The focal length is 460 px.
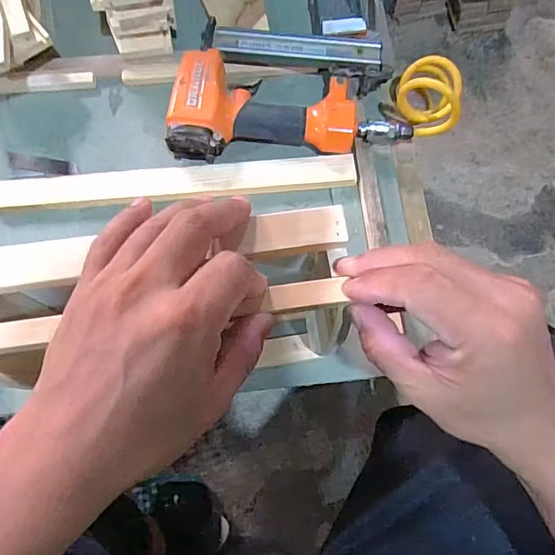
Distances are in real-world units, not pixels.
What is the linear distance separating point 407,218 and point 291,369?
8.28 inches

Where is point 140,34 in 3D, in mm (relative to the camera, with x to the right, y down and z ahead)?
(-154, -273, 514)

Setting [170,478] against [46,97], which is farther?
[170,478]

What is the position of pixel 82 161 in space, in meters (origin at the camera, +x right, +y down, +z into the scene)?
(-0.218, -0.130, 0.512)

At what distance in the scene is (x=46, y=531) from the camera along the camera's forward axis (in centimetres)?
18.8

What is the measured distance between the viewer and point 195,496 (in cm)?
83.0

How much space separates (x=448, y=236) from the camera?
1.019m

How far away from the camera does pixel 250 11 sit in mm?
562

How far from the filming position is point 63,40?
0.559 m

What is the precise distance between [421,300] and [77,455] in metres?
0.165

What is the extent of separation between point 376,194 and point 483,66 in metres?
0.914

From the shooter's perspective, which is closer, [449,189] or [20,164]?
[20,164]

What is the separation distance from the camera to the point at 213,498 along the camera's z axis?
2.734 feet

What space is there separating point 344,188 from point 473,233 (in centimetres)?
63.5

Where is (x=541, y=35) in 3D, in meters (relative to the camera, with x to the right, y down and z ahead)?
(0.699, -0.642, 1.215)

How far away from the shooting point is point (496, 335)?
20.5cm

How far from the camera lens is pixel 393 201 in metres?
0.504

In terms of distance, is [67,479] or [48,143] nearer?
[67,479]

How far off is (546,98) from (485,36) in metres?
0.221

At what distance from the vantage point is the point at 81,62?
0.529 metres

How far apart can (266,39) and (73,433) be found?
47.5 centimetres

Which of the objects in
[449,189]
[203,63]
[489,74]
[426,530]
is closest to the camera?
[426,530]

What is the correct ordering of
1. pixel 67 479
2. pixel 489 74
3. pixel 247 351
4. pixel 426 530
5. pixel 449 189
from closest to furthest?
pixel 67 479 < pixel 247 351 < pixel 426 530 < pixel 449 189 < pixel 489 74
